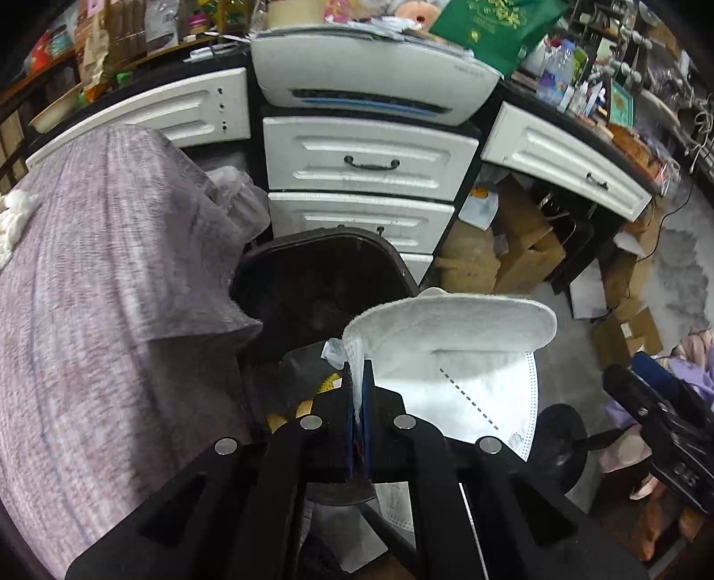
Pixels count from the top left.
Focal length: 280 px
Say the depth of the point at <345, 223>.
636 millimetres
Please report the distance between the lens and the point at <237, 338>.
193 millimetres
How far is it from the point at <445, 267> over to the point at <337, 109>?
586 millimetres
